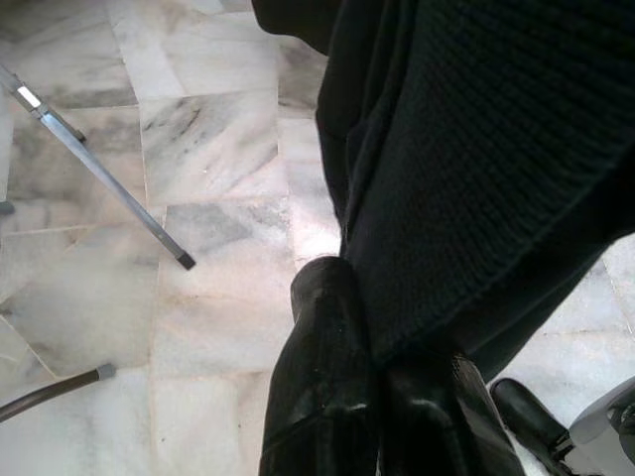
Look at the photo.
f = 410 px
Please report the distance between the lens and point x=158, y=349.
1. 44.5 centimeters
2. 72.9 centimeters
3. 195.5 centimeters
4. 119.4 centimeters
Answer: 2
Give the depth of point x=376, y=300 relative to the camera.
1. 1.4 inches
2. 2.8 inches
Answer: 2
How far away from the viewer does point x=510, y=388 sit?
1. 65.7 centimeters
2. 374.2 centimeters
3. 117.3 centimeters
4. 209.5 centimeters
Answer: 1
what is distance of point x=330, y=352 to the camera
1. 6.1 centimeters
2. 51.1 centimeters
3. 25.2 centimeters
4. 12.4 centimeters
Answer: 1
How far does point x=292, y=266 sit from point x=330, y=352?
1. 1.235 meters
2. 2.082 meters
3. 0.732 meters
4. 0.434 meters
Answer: 3
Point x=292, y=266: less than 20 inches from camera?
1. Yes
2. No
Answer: 2
